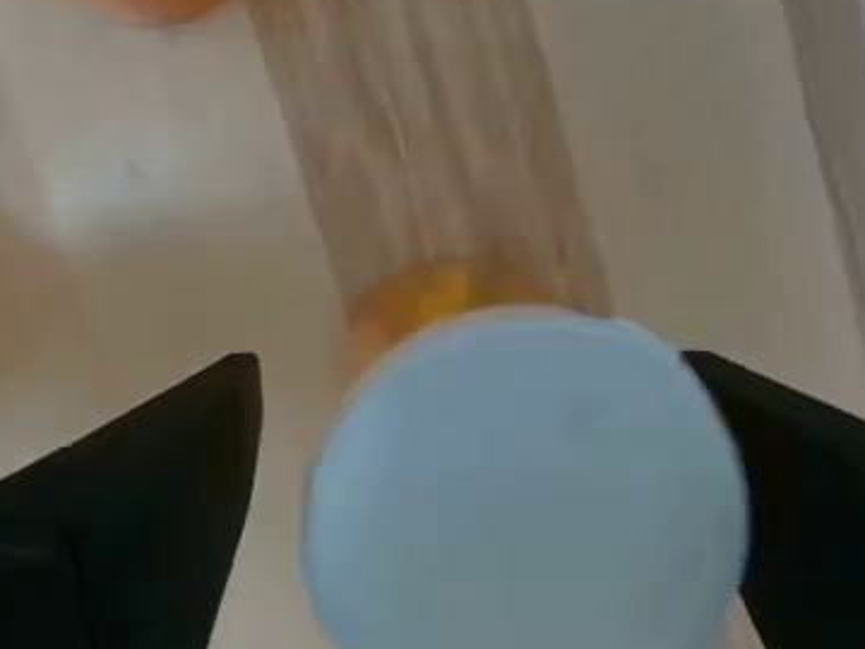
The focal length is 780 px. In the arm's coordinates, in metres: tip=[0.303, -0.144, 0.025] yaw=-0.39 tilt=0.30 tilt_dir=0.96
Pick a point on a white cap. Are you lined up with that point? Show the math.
White cap: at (525, 534)
Going straight down, the gripper lands at: (476, 388)
Gap right in the picture ~ 0.000 m
Gap up in the picture ~ -0.007 m
Picture right, in the arm's axes = (cos(yaw), sin(yaw)) = (cos(-0.39), sin(-0.39)) = (0.925, -0.380)
Picture up, in the arm's axes = (-sin(yaw), cos(yaw)) = (0.380, 0.925)
Move = gap right * picture right + gap up * picture up = 0.000 * (0.925, -0.380) + (-0.007) * (0.380, 0.925) = (-0.003, -0.006) m
Goal = tip + move = (0.303, -0.144) + (-0.003, -0.006) = (0.300, -0.150) m
Length of the move = sqrt((-0.003)**2 + (-0.006)**2) = 0.007 m
Lined up (within 0.02 m)? 0.007 < 0.02, so yes
